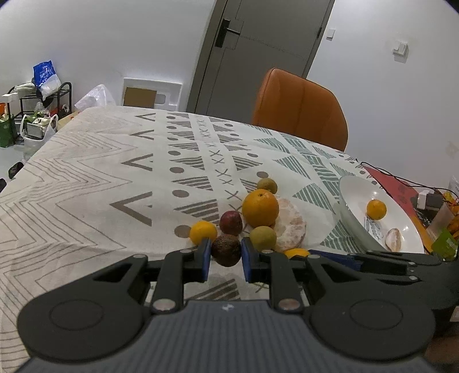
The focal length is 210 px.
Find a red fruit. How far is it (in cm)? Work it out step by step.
Pixel: (231, 222)
Opposite edges: (220, 220), (242, 224)
Apparent size = √((242 − 220)² + (224 − 220)²) = 22 px
Actual size ≈ 2.3 cm
Distance from the camera = focal length × actual size ÷ apparent size = 210 × 2.3 ÷ 22 = 22.0 cm
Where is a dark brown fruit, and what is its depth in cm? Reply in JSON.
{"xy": [226, 250], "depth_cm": 13.4}
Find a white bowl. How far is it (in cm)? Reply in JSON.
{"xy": [353, 195], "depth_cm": 33.9}
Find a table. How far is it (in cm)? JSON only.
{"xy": [86, 177], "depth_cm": 21.1}
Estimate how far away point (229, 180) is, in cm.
28.3
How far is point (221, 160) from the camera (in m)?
0.31
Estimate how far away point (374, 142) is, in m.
0.95
